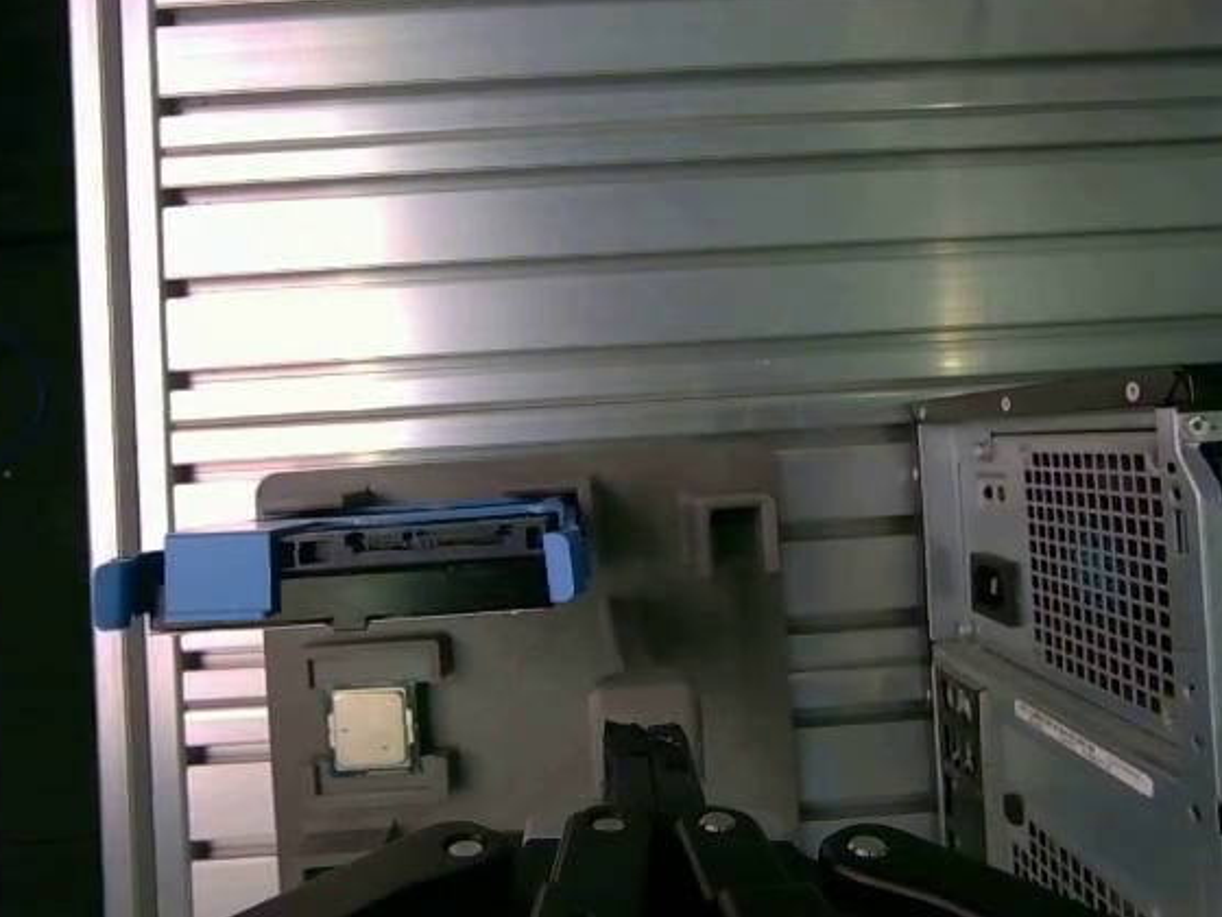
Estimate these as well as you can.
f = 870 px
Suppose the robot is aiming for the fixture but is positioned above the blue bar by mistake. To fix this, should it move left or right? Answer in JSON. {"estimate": "right"}
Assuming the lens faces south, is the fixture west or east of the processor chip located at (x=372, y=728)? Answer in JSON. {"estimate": "west"}
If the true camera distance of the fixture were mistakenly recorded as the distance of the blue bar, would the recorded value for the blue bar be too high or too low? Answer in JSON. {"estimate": "too high"}
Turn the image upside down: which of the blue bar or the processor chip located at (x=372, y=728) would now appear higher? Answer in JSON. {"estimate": "the processor chip"}
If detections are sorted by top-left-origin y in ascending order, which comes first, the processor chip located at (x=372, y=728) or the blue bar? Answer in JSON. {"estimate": "the blue bar"}
